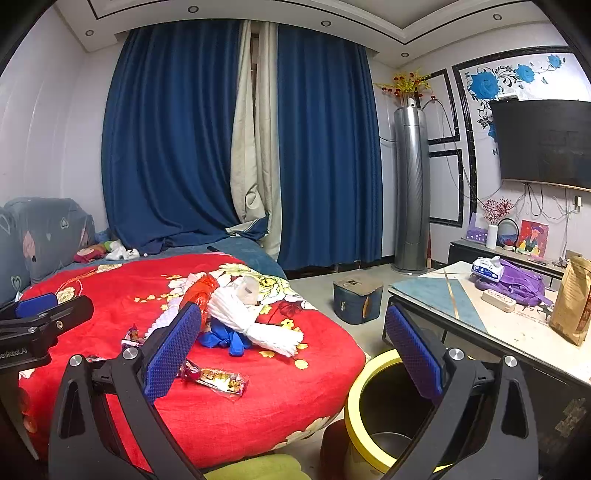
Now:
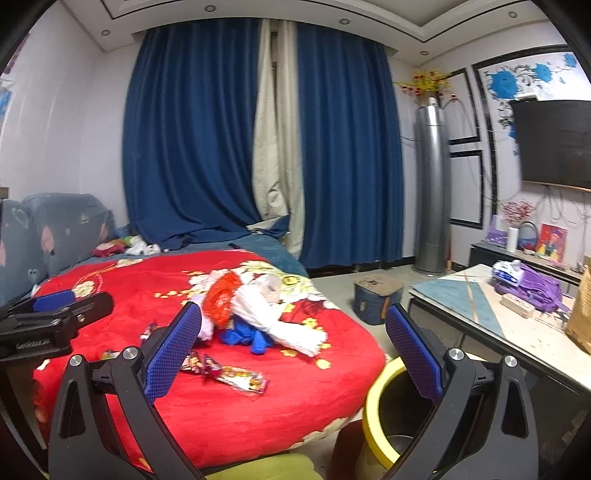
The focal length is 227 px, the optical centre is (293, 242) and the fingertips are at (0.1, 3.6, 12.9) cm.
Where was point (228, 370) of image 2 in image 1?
[207, 372]
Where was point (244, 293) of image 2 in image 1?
[221, 295]
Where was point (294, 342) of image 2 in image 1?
[272, 343]
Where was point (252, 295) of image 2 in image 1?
[229, 298]
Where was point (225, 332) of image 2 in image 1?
[203, 335]
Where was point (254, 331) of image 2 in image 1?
[232, 333]
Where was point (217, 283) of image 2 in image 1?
[194, 286]
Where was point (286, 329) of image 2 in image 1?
[263, 330]
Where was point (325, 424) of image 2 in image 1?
[307, 424]
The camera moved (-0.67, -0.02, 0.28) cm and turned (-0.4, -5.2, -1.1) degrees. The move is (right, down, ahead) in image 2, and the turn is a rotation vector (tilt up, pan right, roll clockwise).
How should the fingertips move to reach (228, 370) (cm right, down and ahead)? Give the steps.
Same point in image 1: (207, 372)
Lens distortion: too large to triangulate
Estimated depth ≈ 22.4 cm
Right of the camera ≈ -7.5 cm
Down from the camera ≈ 14.7 cm
Offset = (right, down, depth) − fingertips = (-7.5, 14.7, 22.4) − (0.1, 3.6, 12.9) = (-7.6, 11.1, 9.5) cm
Is that point where the fingertips would close? no
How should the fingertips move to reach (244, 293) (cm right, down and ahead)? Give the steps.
Same point in image 1: (221, 295)
Lens distortion: small
Without the rotation = (221, 295) rotated by (0.4, 5.2, 1.1) degrees = (242, 291)
Disparity in x = 242 − 244 = -2 px, too small to triangulate
Estimated depth ≈ 30.2 cm
Right of the camera ≈ -6.8 cm
Down from the camera ≈ 7.0 cm
Offset = (right, down, depth) − fingertips = (-6.8, 7.0, 30.2) − (0.1, 3.6, 12.9) = (-6.9, 3.4, 17.3) cm
Is that point where the fingertips would close? no
